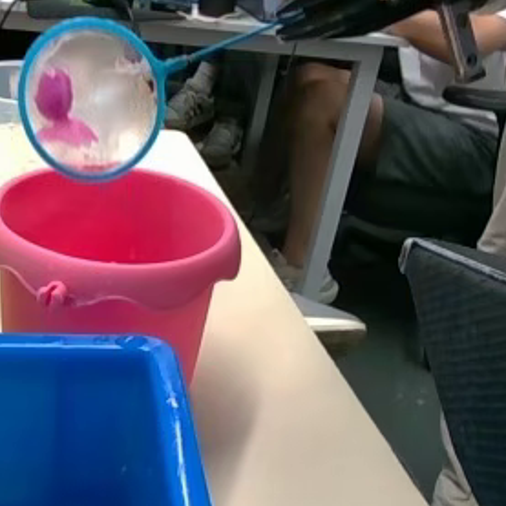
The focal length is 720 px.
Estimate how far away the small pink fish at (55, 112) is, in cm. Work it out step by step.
Real size ≈ 3.4 cm
Edge pixels: (40, 79), (71, 145)
Size in the image = √((71 − 40)² + (145 − 79)²) = 73 px
Depth = focal length × real size / size in the image = 720 × 3.4 / 73 = 33.5 cm
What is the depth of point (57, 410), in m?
0.263
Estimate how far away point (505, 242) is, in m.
0.917
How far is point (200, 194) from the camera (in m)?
0.373
